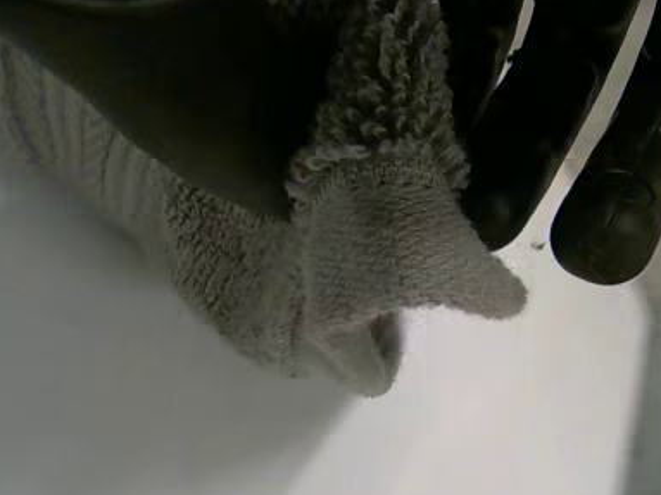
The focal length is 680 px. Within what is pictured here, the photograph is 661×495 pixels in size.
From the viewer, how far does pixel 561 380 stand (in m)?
0.371

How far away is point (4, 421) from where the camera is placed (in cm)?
16.1

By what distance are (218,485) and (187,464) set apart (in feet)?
0.038

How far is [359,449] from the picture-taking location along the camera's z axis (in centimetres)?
23.5

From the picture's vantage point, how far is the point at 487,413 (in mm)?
299

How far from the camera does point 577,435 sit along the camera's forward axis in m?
0.363

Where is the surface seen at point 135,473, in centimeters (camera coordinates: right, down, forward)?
(-5.0, 5.9, 17.7)

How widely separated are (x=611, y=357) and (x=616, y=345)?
1.9cm

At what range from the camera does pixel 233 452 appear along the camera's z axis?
19.9cm

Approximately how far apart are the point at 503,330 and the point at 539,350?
3.8cm

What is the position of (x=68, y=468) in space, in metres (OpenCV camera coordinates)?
(-0.063, 0.053, 0.166)

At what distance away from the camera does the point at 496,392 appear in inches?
12.20

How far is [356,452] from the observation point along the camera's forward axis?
0.233 m

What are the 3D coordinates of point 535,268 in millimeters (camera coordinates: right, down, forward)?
(126, 13, 409)

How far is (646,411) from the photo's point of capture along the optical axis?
0.611 metres
